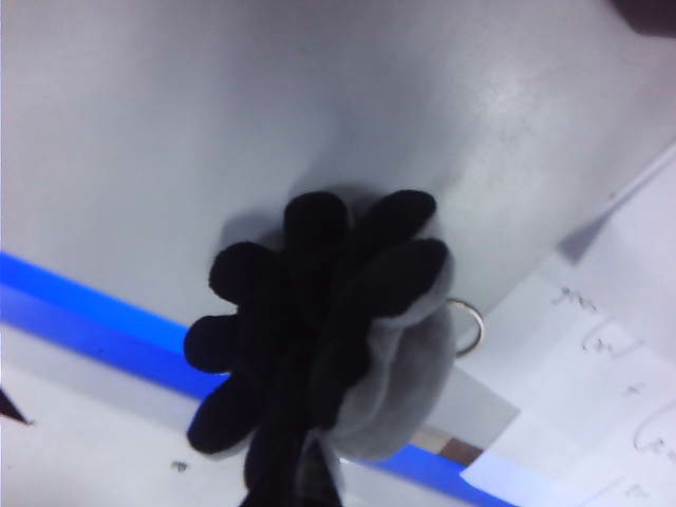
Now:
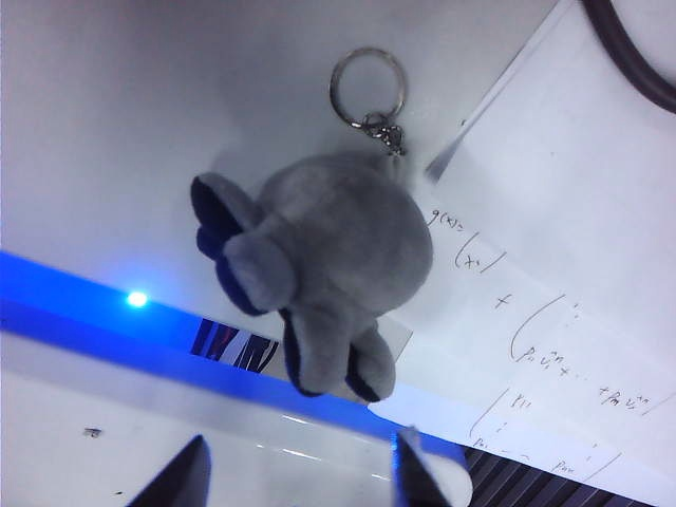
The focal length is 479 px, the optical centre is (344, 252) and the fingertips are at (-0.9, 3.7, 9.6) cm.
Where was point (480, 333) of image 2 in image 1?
[600, 419]
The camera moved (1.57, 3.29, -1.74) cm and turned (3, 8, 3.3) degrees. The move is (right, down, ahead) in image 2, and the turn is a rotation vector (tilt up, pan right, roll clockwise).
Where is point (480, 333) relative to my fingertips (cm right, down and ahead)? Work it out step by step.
Same point in image 1: (600, 419)
Lens distortion: small
Without the rotation = (600, 419) rotated by (-3, -8, -3.3) degrees = (532, 424)
Shift in y = 424 - 333 = 91 px
Pixels from centre = 424 - 252 = 172 px
Depth = (focal length * move down - pixels from centre * move ahead) / shift = (479 * 3.29 - 172 * (-1.74)) / 91 = (1575.91 - (-299.28)) / 91 = 1875.19 / 91 = 20.6 cm
Right of the camera = (x - centre x) * depth / focal length = (480 - 344) * 20.6 / 479 = 5.8 cm
Down from the camera = (y - centre y) * depth / focal length = (333 - 252) * 20.6 / 479 = 3.5 cm
Offset = (right, down, depth) - fingertips = (5.8, 3.5, 20.6) - (-0.9, 3.7, 9.6) = (6.7, -0.2, 11.0) cm
If I closed now, would that point be between the fingertips? no
